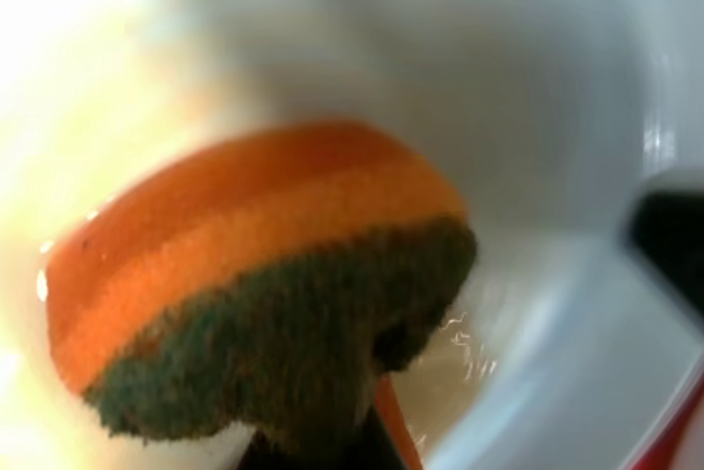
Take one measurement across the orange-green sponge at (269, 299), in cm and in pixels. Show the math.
Real size: about 4.7 cm
Endpoints: (166, 167), (361, 417)
Size in pixels = sqrt((361 - 166)^2 + (417 - 167)^2) = 317 px
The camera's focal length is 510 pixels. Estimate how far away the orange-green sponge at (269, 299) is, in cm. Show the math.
Depth = focal length * real size / size in pixels = 510 * 4.7 / 317 = 7.6 cm
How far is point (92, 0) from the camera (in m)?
0.061
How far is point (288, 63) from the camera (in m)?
0.072
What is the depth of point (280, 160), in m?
0.074
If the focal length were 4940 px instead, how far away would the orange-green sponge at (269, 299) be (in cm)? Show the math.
Depth = focal length * real size / size in pixels = 4940 * 4.7 / 317 = 73.2 cm
